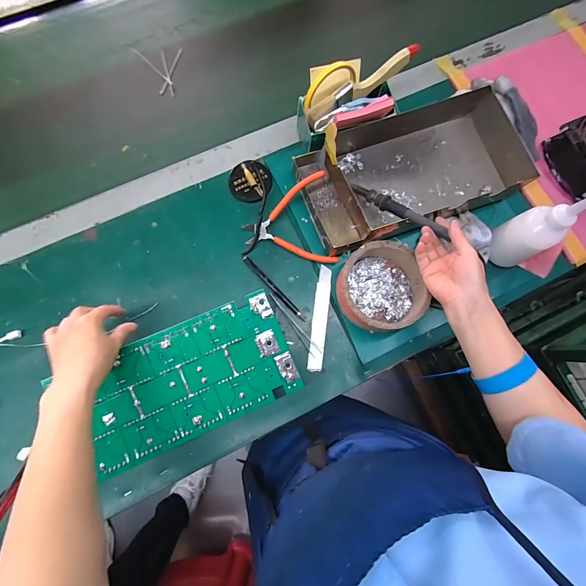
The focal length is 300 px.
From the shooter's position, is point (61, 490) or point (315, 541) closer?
point (315, 541)

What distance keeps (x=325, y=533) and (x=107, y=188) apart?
0.548m

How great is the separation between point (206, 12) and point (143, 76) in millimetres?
196

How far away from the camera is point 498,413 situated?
34.5 centimetres

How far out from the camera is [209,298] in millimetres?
456

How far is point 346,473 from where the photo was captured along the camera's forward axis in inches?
10.76

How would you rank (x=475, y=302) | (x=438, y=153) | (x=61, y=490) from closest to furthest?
(x=61, y=490) → (x=475, y=302) → (x=438, y=153)

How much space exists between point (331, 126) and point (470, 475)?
419 millimetres

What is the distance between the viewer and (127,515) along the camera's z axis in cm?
107.8

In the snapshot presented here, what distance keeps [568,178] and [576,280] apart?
55.4cm

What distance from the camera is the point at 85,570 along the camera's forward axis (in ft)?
0.747

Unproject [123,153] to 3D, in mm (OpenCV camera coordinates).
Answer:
(-282, -231, 502)

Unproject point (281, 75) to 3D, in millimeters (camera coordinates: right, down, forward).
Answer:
(-21, -409, 567)

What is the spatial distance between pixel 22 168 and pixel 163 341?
1.333 ft

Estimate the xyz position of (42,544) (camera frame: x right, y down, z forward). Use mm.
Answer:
(-188, 189, 227)

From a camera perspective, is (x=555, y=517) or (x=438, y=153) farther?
(x=438, y=153)

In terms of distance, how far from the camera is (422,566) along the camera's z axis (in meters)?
0.178

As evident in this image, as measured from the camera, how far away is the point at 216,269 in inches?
18.37

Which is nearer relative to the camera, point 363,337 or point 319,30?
point 363,337

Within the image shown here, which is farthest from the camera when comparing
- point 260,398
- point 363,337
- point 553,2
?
point 553,2

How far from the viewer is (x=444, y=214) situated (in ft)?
1.531

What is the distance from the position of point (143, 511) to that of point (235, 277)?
1141mm

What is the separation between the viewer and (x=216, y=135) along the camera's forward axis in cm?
51.1
